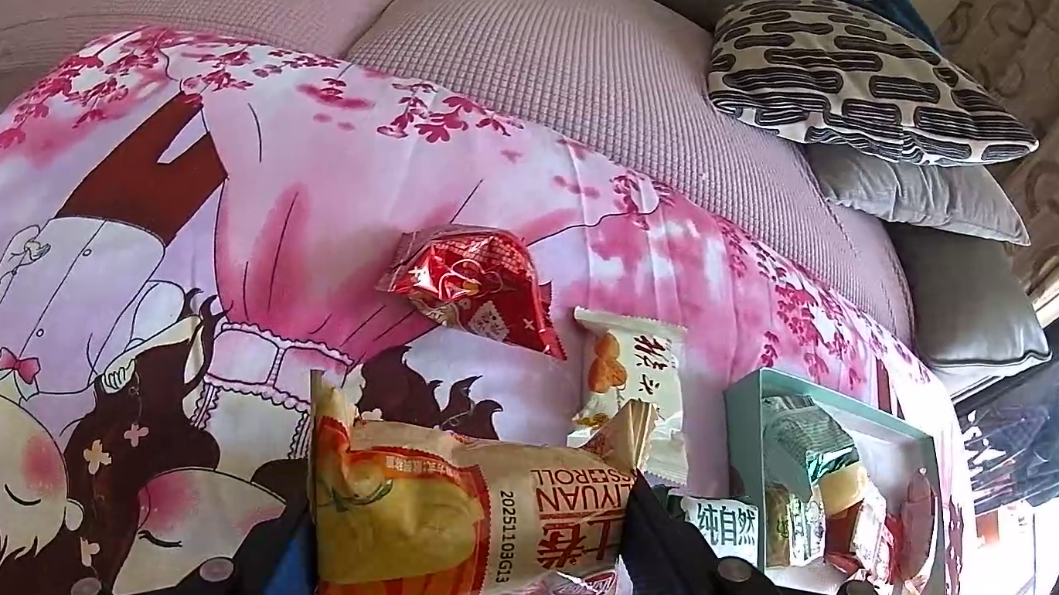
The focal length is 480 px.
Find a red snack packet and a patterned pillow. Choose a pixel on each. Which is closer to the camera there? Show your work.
Red snack packet: at (465, 277), depth ≈ 19.3 cm
Patterned pillow: at (805, 68), depth ≈ 34.8 cm
Compare the depths: 19.3 < 34.8
Answer: red snack packet
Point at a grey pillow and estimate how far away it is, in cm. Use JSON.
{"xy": [848, 176], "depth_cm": 38.7}
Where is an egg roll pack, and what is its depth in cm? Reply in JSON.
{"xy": [427, 521], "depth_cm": 9.0}
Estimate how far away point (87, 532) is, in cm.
13.6
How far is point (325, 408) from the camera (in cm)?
9.7
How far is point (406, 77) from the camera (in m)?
0.329
